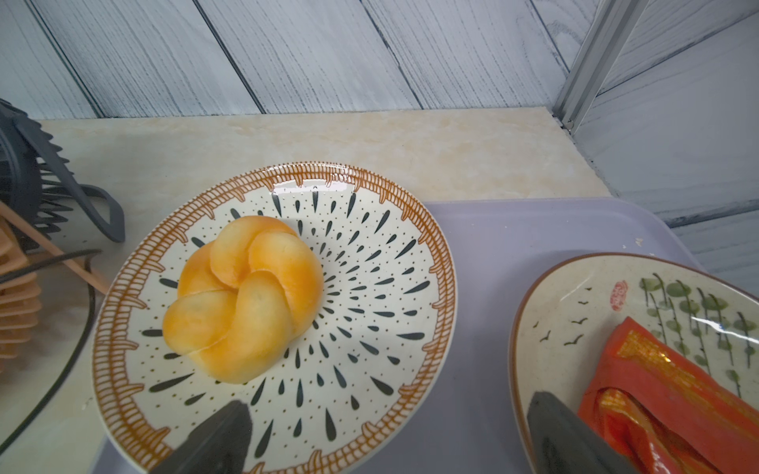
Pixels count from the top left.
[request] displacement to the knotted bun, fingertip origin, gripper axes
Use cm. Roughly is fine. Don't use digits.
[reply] seven centimetres to the left, zero centimetres up, five centimetres forward
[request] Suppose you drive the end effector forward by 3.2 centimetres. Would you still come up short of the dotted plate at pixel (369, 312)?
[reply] yes
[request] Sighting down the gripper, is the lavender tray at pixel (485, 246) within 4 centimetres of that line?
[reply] no
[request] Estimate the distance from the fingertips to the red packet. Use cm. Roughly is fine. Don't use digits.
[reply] fourteen centimetres
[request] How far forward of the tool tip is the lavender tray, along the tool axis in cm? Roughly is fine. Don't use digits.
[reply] thirteen centimetres
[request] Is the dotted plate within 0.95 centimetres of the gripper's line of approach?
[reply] no
